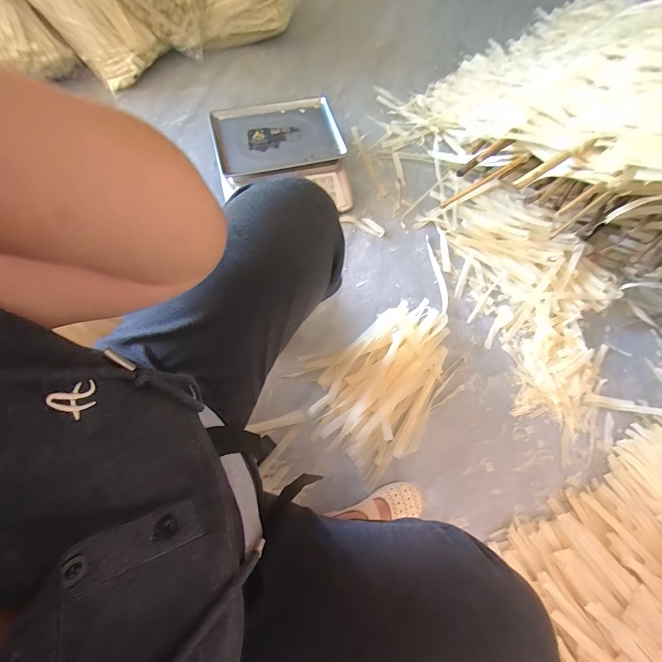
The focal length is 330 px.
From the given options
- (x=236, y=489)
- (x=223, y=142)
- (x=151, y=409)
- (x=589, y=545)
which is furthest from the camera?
(x=223, y=142)

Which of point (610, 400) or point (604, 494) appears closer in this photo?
point (604, 494)

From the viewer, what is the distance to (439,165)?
1020 mm

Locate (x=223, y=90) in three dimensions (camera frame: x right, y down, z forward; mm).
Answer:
(-373, -836, 1135)

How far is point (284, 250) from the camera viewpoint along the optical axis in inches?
13.79

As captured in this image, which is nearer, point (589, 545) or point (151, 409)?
point (151, 409)

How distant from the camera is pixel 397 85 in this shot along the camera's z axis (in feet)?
3.675

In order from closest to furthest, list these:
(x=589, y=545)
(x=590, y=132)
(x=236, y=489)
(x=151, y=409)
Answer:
(x=151, y=409)
(x=236, y=489)
(x=589, y=545)
(x=590, y=132)

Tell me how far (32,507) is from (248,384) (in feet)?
0.919

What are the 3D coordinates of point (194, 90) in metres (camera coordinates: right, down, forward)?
(-0.477, -0.841, 1.139)

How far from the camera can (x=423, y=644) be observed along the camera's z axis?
0.243m

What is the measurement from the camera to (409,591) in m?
0.265

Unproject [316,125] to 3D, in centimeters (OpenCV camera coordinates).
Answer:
(-4.0, -57.2, 90.6)

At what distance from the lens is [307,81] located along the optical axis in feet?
3.670

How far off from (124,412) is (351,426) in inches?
20.56

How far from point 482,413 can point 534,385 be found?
0.502 feet

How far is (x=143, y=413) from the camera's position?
20.1cm

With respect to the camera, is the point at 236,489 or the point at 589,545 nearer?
the point at 236,489

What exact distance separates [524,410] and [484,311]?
0.261 metres

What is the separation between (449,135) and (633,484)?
1032 mm

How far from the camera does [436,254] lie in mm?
911

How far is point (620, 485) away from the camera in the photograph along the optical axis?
2.311 feet

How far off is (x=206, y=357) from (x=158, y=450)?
18.4 cm
